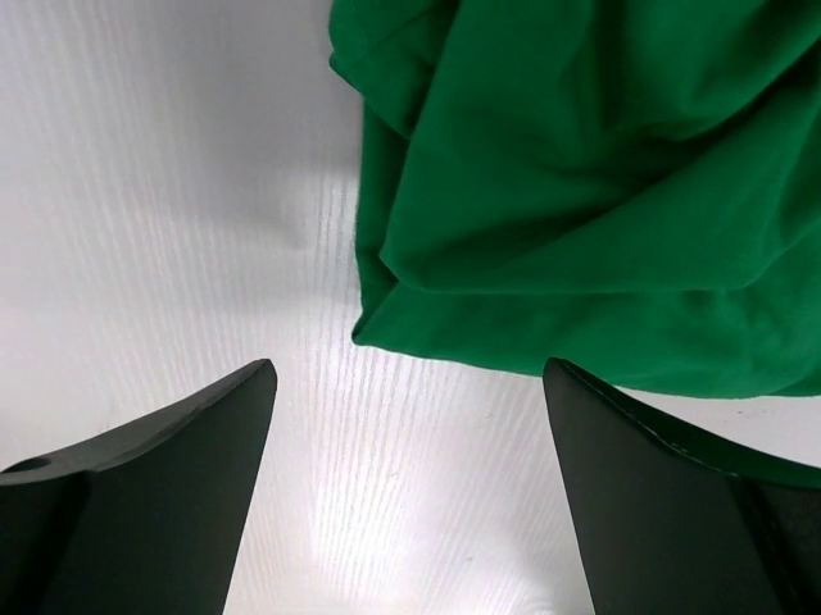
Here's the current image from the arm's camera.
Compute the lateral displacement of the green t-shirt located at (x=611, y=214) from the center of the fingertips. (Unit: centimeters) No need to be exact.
5 right
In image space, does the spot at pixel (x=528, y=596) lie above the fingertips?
no
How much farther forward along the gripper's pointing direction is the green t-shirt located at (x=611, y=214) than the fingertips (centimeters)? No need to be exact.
2
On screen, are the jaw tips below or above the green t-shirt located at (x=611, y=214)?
below
